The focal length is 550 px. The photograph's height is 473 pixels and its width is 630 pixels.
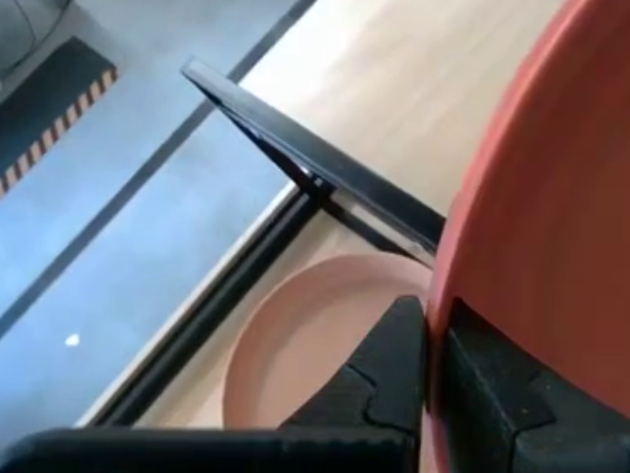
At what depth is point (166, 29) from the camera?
232.5 centimetres

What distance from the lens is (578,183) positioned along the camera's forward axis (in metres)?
0.11

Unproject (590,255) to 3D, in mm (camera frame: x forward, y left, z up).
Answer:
(112, -60, -4)

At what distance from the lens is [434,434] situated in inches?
3.77

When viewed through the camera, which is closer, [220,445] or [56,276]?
[220,445]

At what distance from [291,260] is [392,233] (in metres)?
0.09

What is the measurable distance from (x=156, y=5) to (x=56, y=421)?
1723 millimetres

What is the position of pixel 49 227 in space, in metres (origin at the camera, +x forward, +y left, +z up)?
(2.033, 0.917, 0.034)

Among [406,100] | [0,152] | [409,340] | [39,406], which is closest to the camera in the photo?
[409,340]

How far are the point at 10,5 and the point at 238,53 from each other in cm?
160.5

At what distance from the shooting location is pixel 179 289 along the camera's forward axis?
1.64 meters

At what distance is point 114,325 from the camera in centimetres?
168.2

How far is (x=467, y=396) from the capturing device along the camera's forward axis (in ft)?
0.25

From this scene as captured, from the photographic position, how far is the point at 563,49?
85 millimetres

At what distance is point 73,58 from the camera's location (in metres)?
2.50

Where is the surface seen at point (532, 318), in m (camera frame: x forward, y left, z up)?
(0.113, -0.047, -0.018)

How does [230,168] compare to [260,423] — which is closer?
[260,423]

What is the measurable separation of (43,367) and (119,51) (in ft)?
4.39

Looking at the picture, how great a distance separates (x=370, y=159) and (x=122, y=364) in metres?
1.50

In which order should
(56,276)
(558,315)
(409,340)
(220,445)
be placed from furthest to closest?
(56,276), (558,315), (409,340), (220,445)

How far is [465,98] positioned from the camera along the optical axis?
259 millimetres

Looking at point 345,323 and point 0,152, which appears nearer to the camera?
point 345,323

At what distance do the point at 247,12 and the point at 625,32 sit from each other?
223.6 cm
